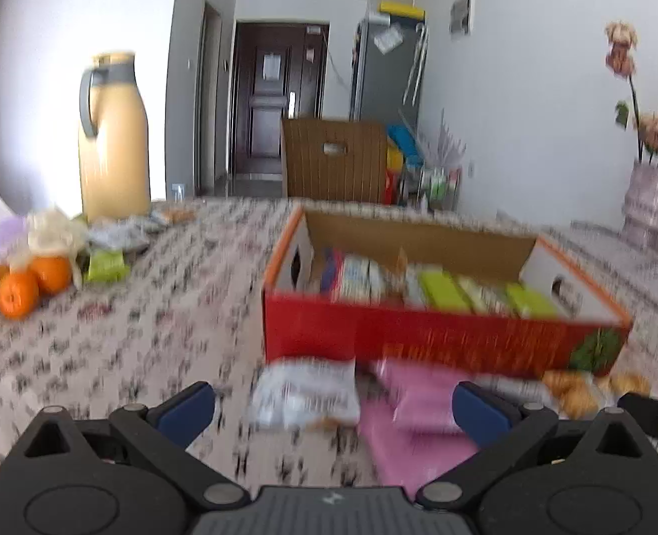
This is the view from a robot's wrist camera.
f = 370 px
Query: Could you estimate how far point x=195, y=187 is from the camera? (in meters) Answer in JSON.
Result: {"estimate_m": 3.452}
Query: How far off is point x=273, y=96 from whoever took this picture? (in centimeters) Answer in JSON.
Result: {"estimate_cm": 440.8}
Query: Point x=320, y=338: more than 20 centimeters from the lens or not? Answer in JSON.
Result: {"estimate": true}
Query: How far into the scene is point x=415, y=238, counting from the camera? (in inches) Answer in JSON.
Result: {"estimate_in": 18.3}
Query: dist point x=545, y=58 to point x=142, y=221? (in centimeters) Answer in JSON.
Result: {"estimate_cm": 157.1}
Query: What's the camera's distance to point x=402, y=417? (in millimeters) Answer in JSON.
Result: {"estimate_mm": 196}
